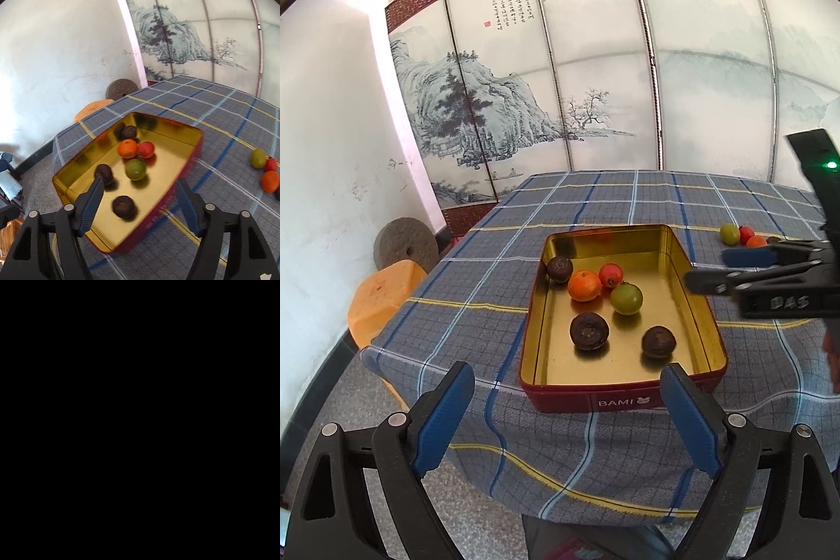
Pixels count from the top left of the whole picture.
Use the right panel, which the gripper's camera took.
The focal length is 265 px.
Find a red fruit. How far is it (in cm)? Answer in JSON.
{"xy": [610, 274], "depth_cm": 32.3}
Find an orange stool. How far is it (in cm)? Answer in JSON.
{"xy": [381, 293], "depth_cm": 73.2}
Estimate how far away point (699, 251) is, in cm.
37.1
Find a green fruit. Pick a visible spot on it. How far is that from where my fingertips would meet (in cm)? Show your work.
Where the fingertips would meet: pixel (565, 360), depth: about 13.1 cm
Green fruit: pixel (627, 298), depth: about 28.3 cm
Ahead = object depth - fingertip depth = 28.3 - 13.1 = 15.2 cm
Right of the fingertips: about 6.7 cm
Down from the fingertips: about -2.7 cm
Straight-line distance = sqrt(ahead^2 + right^2 + down^2) = sqrt(15.2^2 + 6.7^2 + (-2.7)^2) = 16.8 cm
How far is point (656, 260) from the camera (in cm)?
36.6
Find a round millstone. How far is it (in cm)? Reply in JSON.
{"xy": [406, 249], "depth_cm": 142.6}
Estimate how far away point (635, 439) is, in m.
0.20
